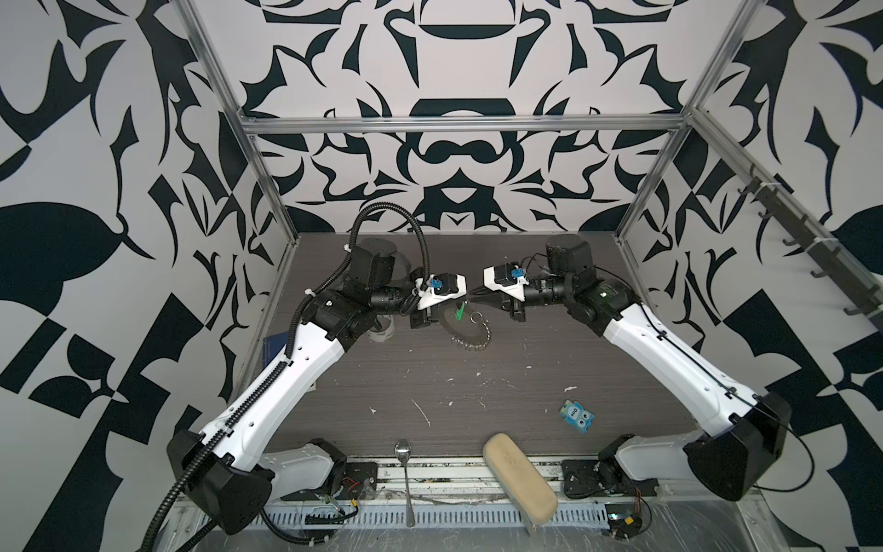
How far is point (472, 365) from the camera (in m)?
0.926
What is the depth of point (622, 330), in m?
0.503
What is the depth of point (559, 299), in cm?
60.4
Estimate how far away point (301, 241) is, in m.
1.217
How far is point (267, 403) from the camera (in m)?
0.421
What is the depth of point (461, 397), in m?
0.875
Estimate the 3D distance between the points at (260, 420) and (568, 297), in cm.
46.1
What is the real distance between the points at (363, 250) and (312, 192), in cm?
73.2
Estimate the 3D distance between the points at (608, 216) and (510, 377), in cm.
69.1
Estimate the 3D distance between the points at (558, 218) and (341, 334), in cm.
97.3
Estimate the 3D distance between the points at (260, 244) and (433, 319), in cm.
76.0
